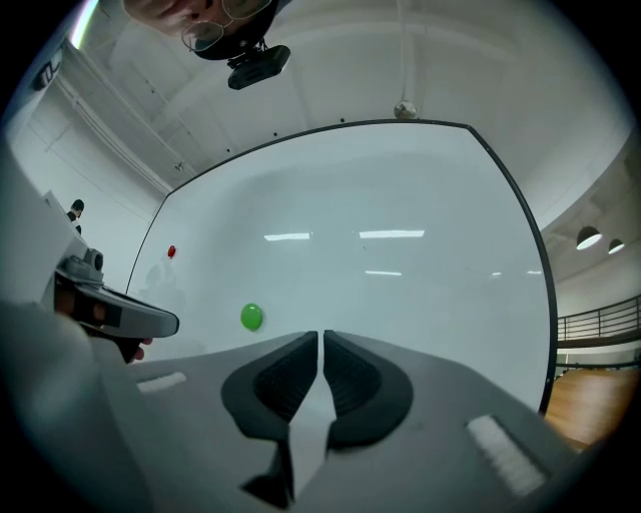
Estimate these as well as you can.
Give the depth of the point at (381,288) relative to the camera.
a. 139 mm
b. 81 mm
a
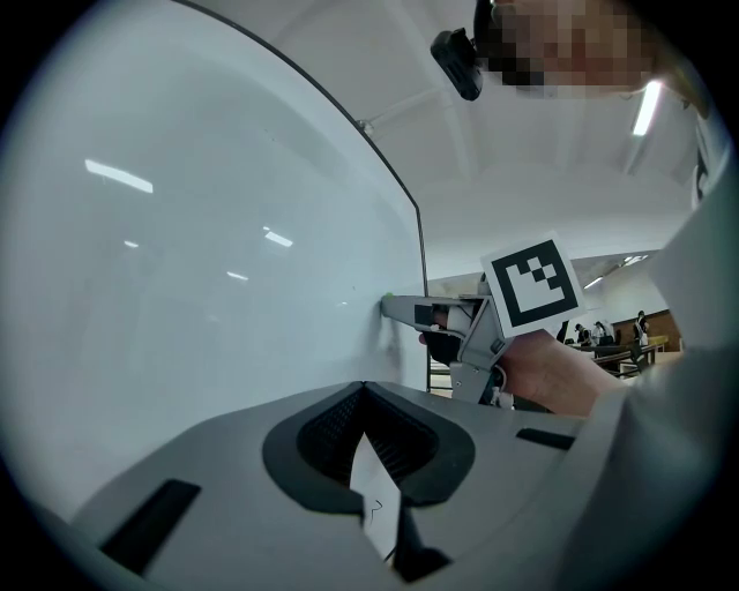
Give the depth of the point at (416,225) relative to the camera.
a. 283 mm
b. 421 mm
b
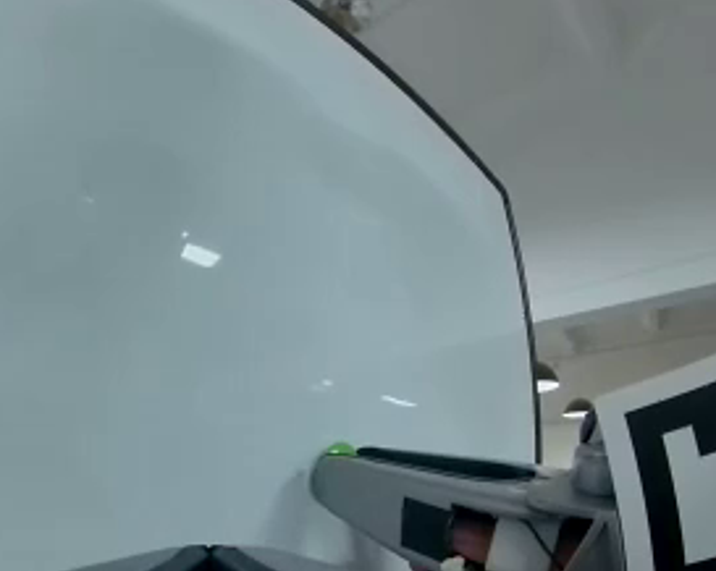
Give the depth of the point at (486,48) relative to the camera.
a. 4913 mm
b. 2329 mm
b
